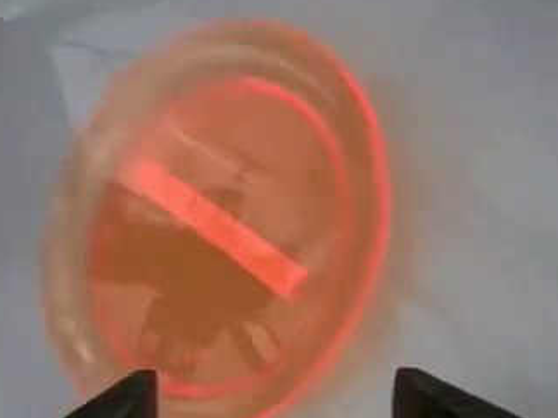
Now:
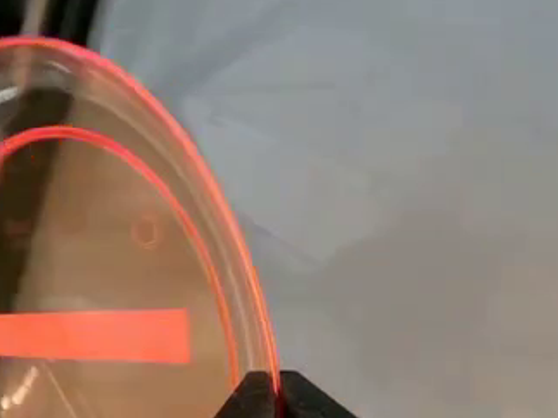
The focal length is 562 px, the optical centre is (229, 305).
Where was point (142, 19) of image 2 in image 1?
out of view
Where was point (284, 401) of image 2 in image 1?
on the gripper
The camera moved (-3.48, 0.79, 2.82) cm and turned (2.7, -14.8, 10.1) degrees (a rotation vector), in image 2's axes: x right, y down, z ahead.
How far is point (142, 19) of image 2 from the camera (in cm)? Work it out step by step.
Same point in image 1: out of view, so can't triangulate
Estimated depth ≈ 38.0 cm
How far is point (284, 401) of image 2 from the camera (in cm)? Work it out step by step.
Same point in image 1: it moves with the camera, so can't triangulate
Estimated depth ≈ 9.1 cm
